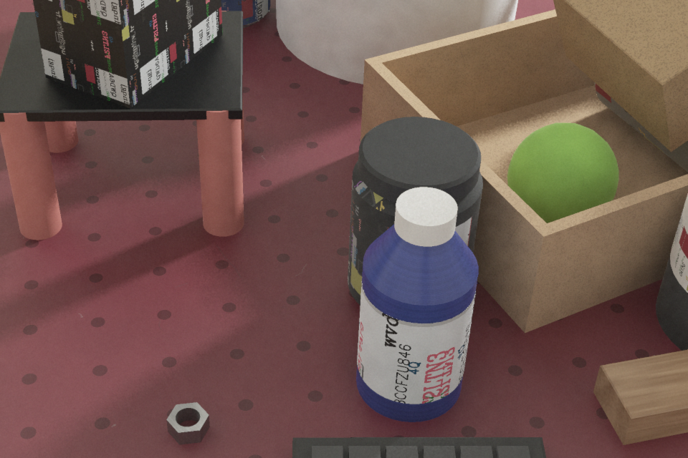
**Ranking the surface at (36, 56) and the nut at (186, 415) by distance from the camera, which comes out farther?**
Measured from the camera, the farther of the surface at (36, 56) and the nut at (186, 415) is the surface at (36, 56).

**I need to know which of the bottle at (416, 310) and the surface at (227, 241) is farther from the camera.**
Between the bottle at (416, 310) and the surface at (227, 241), the greater distance from the camera belongs to the surface at (227, 241).

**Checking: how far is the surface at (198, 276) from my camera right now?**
The estimated depth of the surface at (198, 276) from the camera is 68.9 centimeters.

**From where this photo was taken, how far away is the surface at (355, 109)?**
The surface at (355, 109) is at a depth of 83.1 centimeters.

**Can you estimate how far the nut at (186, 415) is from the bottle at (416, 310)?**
The bottle at (416, 310) and the nut at (186, 415) are 14.1 centimeters apart.

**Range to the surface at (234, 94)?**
The surface at (234, 94) is at a depth of 66.9 centimeters.

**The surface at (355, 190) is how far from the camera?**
From the look of it, the surface at (355, 190) is 62.4 centimeters from the camera.

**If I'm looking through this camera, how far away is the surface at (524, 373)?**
Relative to the camera, the surface at (524, 373) sits at a depth of 63.7 centimeters.

